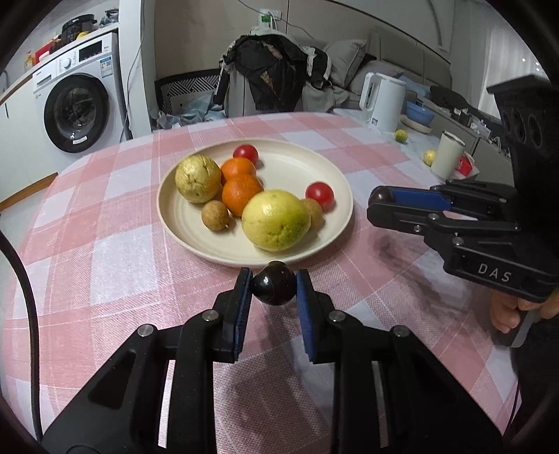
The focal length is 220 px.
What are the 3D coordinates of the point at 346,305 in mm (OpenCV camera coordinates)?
(55, 67, 149)

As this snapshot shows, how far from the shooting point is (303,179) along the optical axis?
0.254 m

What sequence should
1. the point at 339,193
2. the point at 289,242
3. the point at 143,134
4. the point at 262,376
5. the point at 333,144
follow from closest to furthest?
the point at 262,376
the point at 289,242
the point at 339,193
the point at 333,144
the point at 143,134

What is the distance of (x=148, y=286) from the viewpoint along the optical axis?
5.82 inches

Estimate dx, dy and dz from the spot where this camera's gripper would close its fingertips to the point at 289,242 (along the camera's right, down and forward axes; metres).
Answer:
(0.012, -0.017, 0.027)

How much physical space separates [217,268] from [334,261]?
9.9 centimetres

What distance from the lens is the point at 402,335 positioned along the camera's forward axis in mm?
62

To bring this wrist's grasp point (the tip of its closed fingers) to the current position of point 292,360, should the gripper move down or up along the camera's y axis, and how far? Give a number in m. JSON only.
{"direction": "down", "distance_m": 0.059}

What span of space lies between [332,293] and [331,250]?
0.043 m

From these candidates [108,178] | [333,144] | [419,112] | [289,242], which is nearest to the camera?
[289,242]

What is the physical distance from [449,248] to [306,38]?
1.874 metres

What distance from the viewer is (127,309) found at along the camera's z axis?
0.129 metres

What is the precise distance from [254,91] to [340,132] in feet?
2.104

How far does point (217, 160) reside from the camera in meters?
0.262

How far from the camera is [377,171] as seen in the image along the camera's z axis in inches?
11.56

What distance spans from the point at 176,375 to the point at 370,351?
0.063m

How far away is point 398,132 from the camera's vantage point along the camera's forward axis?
0.613 m

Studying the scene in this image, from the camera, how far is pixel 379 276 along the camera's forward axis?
16.8cm

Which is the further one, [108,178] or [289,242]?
[108,178]

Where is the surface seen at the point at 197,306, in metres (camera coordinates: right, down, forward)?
(-0.056, 0.065, 0.142)

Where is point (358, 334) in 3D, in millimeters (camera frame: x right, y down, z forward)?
(32, 43, 67)

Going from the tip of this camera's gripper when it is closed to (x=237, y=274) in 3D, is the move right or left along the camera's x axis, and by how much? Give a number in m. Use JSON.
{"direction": "left", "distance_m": 0.029}

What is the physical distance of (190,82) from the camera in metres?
1.281

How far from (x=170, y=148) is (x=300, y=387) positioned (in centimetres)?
35.5

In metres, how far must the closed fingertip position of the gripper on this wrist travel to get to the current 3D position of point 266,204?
0.050

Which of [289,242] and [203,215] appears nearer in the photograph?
[289,242]

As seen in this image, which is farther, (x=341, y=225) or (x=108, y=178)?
(x=108, y=178)
